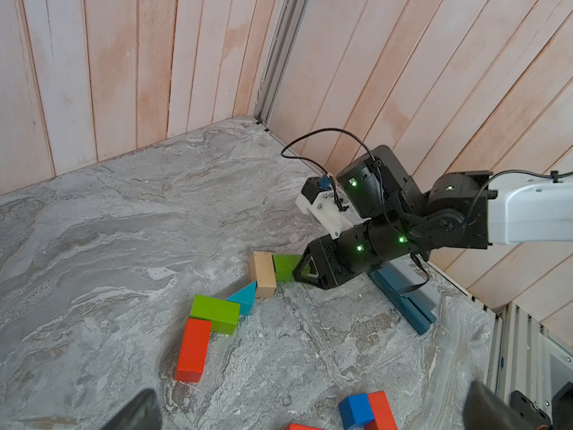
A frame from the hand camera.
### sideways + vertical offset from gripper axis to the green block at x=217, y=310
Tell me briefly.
Go 121 mm left and 212 mm down.

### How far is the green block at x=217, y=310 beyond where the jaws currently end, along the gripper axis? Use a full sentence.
Along the tool axis, the green block at x=217, y=310 sits beyond the tool tip by 262 mm.

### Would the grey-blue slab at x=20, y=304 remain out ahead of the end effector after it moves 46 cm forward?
No

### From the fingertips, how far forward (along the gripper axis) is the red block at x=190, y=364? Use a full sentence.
Along the gripper's pointing direction, the red block at x=190, y=364 lies ahead of the fingertips by 196 mm.

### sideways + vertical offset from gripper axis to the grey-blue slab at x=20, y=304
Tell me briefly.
Move the gripper 324 mm left and 166 mm down.

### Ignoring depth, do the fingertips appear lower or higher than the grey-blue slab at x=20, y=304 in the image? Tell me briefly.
The fingertips are lower in the image.

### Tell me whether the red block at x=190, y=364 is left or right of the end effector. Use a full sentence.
For alignment with the red block at x=190, y=364, the direction of travel is left.

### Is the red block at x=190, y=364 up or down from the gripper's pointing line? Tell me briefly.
Shift down.

